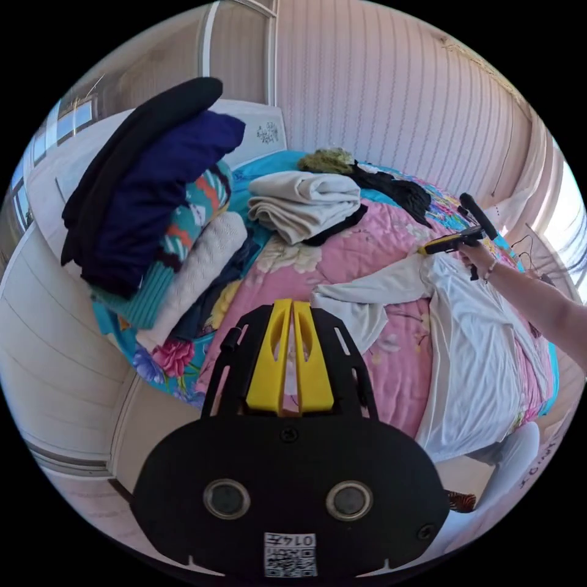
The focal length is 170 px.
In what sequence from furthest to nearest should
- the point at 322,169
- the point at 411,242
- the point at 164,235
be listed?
the point at 322,169 → the point at 411,242 → the point at 164,235

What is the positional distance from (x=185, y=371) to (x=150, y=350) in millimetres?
89

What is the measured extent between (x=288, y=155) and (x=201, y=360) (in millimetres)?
1840

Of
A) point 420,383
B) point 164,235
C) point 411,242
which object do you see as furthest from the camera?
point 411,242

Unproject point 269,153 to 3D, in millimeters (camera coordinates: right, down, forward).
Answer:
(-260, -1376, 1283)

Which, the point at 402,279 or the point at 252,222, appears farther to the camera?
the point at 252,222

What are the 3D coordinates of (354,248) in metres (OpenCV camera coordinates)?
(0.181, -0.158, 0.515)

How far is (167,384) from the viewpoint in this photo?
331mm

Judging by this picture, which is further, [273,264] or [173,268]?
[273,264]

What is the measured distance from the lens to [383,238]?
0.553 meters

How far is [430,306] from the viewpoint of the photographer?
1.230 ft

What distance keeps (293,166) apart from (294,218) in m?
1.017

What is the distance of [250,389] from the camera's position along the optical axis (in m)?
0.064

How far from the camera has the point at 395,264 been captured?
17.62 inches

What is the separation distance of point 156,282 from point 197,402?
287 millimetres

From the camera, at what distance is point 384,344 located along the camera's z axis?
330 mm

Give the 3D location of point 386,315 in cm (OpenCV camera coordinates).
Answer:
(19.9, 3.9, 35.5)

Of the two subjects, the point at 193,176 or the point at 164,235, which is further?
the point at 164,235

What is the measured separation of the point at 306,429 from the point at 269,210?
54.6cm

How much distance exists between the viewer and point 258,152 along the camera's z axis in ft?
3.747

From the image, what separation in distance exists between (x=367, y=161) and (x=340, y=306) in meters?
2.084

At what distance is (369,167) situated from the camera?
1.119 meters

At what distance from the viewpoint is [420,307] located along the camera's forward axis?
14.94 inches
